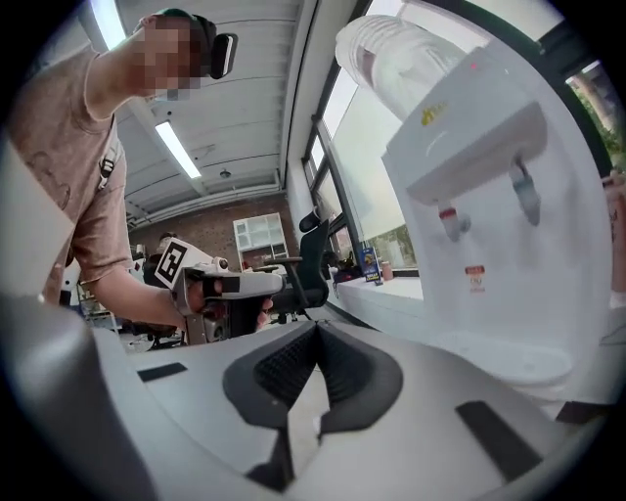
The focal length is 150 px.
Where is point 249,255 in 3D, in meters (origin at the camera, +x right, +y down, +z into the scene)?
(-1.372, 0.208, 2.998)

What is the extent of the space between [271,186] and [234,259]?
1810mm

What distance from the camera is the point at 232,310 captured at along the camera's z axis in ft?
0.64

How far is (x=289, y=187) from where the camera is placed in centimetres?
300.7

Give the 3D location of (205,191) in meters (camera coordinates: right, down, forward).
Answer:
(-2.502, -1.265, 2.855)

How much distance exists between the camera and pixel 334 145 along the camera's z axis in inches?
60.96

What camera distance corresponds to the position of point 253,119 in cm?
171.1

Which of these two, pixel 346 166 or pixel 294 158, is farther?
pixel 294 158

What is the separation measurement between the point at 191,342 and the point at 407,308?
0.79 metres

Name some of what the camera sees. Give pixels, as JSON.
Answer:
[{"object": "dispenser", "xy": [489, 196]}]

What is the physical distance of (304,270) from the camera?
131.2 cm

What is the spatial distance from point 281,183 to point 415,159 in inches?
137.42

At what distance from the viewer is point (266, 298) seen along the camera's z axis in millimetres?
197

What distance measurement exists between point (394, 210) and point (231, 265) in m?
3.20

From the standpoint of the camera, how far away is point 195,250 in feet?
0.56

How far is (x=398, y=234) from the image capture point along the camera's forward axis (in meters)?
1.11

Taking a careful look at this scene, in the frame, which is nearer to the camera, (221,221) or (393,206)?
(393,206)

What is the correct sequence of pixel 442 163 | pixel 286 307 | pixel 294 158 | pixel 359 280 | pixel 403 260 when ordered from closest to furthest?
pixel 442 163
pixel 286 307
pixel 403 260
pixel 359 280
pixel 294 158
